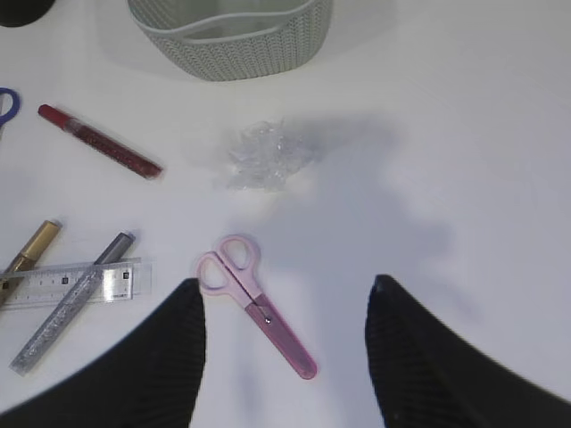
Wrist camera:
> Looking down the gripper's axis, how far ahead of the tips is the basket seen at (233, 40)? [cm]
About 23.5cm
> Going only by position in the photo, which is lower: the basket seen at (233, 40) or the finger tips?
The finger tips
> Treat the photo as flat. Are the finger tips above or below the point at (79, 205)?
Below
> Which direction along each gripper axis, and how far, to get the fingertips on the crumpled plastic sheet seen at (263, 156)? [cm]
1.2cm left; 4.9cm down; 25.3cm forward
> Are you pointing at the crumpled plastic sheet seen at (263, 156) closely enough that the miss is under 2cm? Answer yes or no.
No
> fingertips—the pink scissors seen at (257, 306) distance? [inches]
About 8.7in
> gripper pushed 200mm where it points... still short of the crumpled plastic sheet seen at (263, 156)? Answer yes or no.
Yes
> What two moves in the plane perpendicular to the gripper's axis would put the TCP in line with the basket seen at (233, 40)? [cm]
3.1cm left; 4.5cm up
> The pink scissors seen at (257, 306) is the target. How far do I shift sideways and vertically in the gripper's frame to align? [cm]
1.7cm left; 14.0cm down
